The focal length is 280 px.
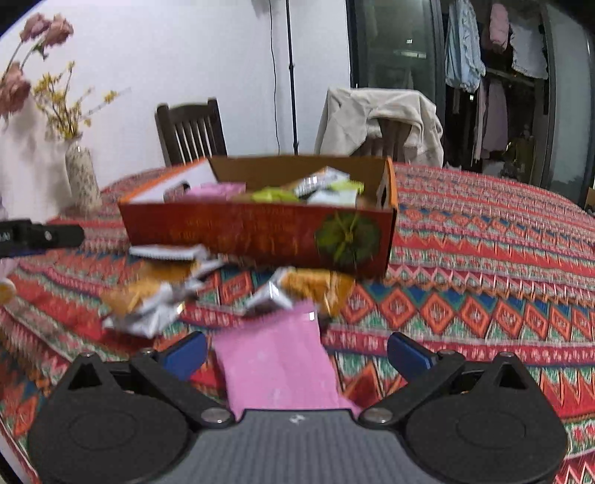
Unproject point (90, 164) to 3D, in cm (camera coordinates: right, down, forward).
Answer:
(-49.5, -24.8, 48.7)

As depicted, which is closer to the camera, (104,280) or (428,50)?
(104,280)

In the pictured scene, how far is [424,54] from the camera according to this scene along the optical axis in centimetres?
142.1

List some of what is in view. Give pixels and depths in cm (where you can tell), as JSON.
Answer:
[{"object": "open cardboard box", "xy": [260, 233], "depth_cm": 26.1}, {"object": "pink packet", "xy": [276, 364]}]

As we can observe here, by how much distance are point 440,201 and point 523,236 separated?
0.524 ft

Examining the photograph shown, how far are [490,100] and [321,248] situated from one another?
336.1 cm

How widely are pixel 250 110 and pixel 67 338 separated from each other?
1.574 meters

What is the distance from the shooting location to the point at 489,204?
1.391 feet

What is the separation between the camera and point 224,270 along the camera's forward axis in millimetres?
279

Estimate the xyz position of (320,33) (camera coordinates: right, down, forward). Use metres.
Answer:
(0.151, -1.597, 1.366)

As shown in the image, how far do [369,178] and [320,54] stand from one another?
1.673 m

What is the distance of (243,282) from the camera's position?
26.1cm

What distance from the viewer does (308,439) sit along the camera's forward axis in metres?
0.049

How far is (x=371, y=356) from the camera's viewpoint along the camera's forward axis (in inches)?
7.11

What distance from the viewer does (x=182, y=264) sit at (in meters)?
0.240

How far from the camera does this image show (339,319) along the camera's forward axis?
214 millimetres

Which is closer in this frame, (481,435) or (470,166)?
(481,435)

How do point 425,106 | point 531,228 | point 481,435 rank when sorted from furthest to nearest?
point 425,106 > point 531,228 > point 481,435
